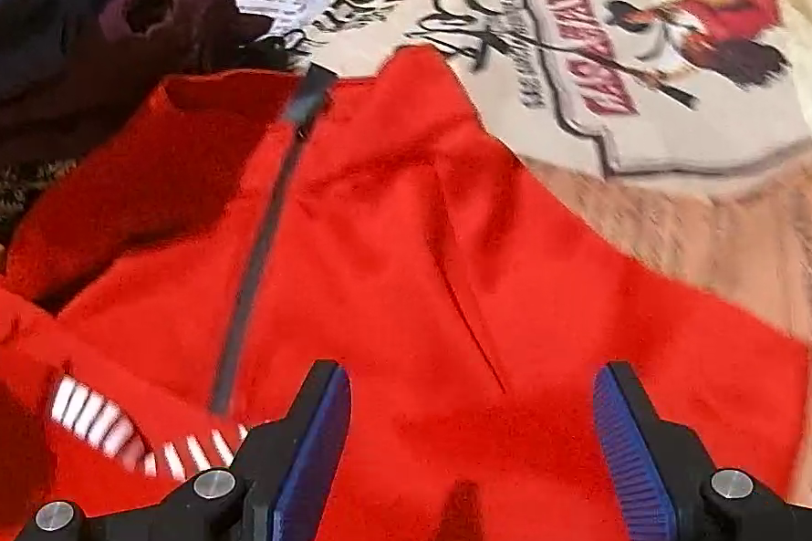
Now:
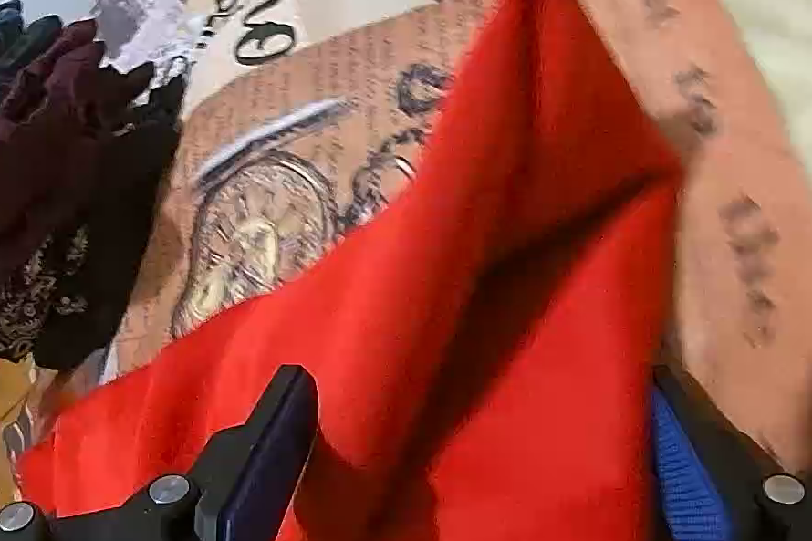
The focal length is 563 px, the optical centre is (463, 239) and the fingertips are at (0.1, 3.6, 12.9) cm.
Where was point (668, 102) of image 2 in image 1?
[808, 471]
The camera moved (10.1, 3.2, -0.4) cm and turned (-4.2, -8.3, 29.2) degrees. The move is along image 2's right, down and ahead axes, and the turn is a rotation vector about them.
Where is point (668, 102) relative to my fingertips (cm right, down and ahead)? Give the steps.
Same point in image 1: (808, 471)
Lens distortion: too large to triangulate
Estimated depth ≈ 14.1 cm
Right of the camera ≈ 5.5 cm
Down from the camera ≈ -3.7 cm
From the fingertips = (right, down, depth) - fingertips = (5.5, -3.7, 14.1) - (0.1, 3.6, 12.9) = (5.4, -7.3, 1.2) cm
Between the fingers? no
